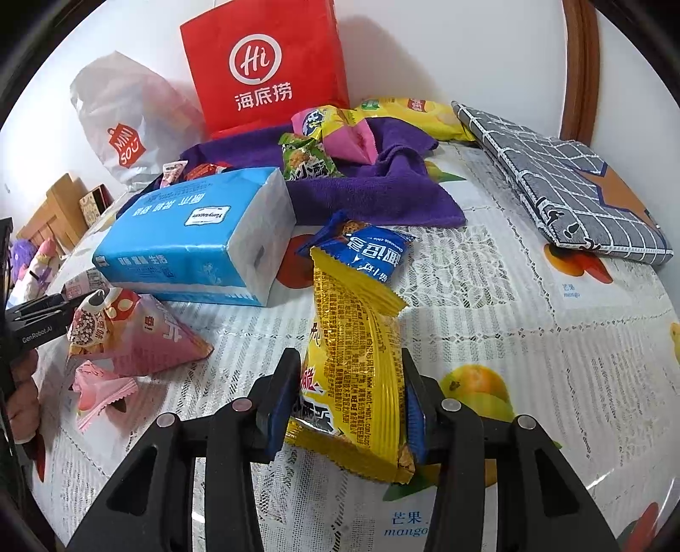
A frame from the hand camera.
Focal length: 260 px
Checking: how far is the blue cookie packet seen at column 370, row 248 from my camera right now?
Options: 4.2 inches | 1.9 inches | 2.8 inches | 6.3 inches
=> 6.3 inches
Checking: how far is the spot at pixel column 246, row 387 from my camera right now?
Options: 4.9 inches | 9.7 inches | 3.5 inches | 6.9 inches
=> 4.9 inches
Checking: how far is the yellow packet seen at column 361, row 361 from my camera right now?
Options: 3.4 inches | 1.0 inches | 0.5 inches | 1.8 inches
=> 3.4 inches
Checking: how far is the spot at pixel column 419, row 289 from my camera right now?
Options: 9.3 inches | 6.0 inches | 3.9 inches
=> 6.0 inches
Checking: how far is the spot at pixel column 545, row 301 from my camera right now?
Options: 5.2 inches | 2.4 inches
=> 5.2 inches
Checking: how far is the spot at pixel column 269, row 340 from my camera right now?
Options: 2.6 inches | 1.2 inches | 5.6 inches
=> 5.6 inches
